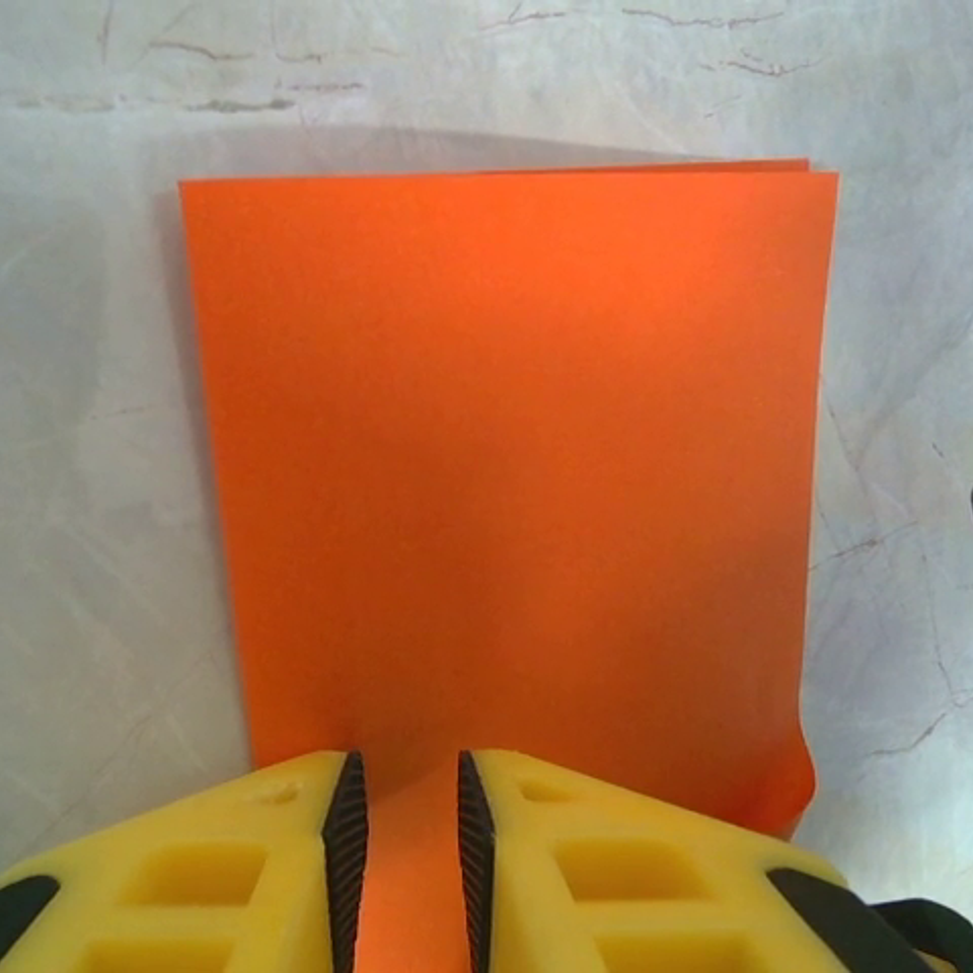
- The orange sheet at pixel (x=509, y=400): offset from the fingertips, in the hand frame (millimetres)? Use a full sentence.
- The orange sheet at pixel (x=509, y=400) is 12 millimetres to the right, 40 millimetres up and 21 millimetres forward.
